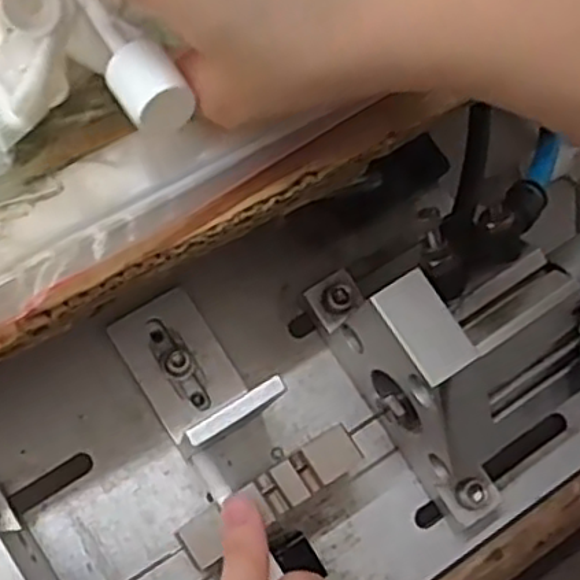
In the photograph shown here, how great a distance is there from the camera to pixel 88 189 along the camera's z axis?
236mm

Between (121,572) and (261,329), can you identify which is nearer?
(121,572)

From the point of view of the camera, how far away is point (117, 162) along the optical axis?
240 millimetres

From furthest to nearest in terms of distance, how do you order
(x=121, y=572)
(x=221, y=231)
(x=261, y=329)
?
(x=261, y=329) → (x=121, y=572) → (x=221, y=231)

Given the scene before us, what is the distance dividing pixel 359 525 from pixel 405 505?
20mm

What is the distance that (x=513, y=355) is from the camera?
0.929 feet

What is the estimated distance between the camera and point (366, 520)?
31.4 cm

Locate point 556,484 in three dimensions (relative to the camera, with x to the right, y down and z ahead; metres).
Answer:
(0.108, 0.080, 0.331)

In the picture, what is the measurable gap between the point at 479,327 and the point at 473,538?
95 mm

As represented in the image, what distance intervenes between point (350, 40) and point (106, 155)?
85 millimetres

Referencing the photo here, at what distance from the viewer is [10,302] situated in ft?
0.715

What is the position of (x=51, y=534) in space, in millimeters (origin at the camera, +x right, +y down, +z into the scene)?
(-89, 91, 291)

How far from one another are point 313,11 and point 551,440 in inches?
8.50

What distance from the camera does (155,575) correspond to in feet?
0.966

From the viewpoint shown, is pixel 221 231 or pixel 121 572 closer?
pixel 221 231

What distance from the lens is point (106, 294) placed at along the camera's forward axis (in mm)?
234

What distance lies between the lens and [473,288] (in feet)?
0.939

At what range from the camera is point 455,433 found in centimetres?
27.2

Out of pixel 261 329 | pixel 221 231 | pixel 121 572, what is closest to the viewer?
pixel 221 231

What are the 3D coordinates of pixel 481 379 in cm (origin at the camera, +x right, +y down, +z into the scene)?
(6.4, 3.1, 27.4)

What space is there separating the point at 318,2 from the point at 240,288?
155 mm

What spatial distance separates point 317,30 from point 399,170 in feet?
0.403
